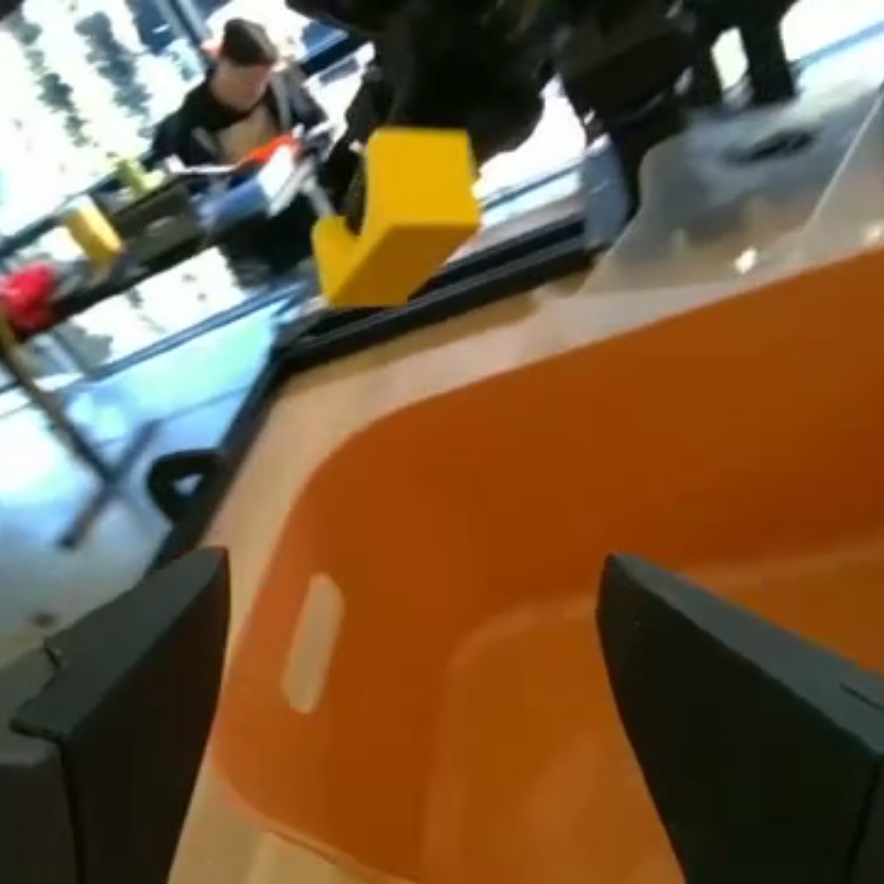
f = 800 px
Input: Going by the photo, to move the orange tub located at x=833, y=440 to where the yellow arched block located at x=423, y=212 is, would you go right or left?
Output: Left
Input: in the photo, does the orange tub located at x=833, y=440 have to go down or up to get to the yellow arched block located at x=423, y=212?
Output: Up
